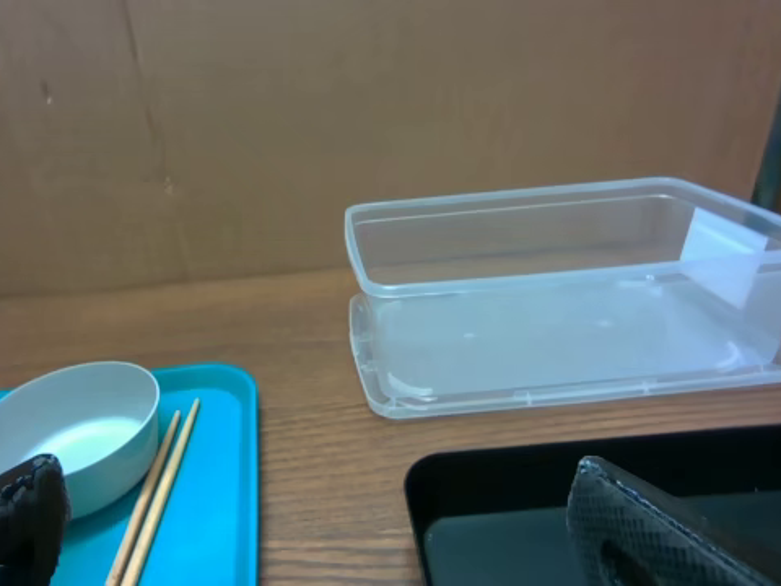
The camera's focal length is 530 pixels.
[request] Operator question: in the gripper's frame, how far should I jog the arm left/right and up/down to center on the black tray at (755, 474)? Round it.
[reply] Go 0.25 m to the right and 0.15 m down.
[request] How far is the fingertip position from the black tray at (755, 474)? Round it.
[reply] Something like 0.33 m.
